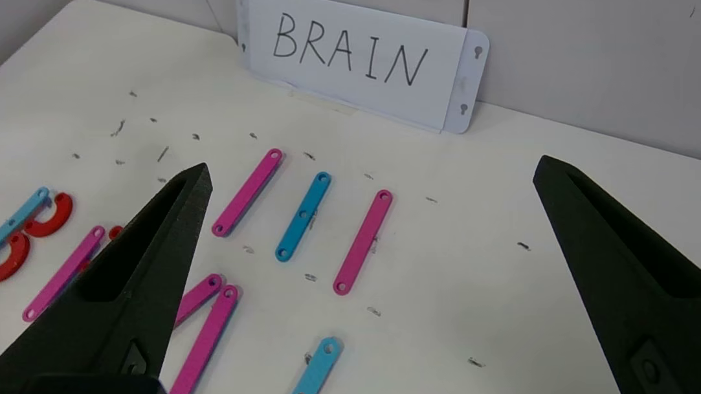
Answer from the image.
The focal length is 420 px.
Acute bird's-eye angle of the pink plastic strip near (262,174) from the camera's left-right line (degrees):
60 deg
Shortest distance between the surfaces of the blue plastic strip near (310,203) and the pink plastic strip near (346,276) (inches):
2.3 inches
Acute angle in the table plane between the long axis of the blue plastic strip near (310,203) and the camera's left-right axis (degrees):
66 deg
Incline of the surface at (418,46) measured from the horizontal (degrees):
61 deg
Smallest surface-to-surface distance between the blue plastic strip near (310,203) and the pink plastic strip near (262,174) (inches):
2.1 inches
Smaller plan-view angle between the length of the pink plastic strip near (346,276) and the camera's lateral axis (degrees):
64 deg
